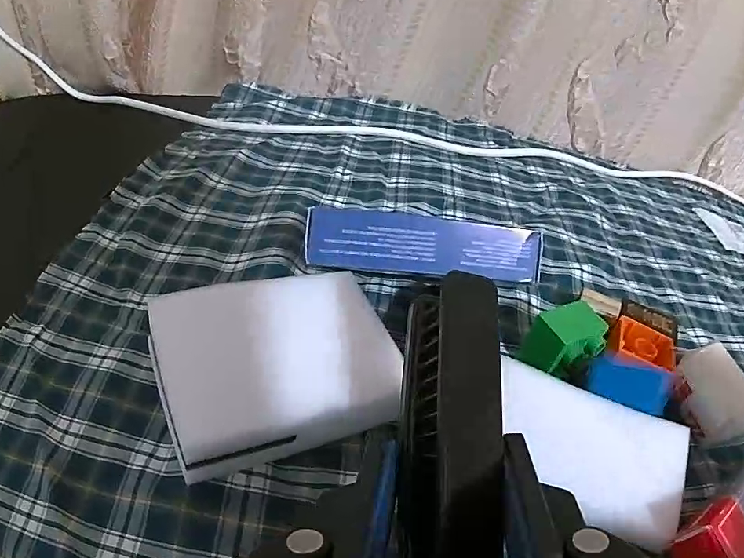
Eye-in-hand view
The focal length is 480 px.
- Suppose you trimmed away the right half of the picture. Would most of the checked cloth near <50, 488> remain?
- Yes
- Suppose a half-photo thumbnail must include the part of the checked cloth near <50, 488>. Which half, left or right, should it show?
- Left
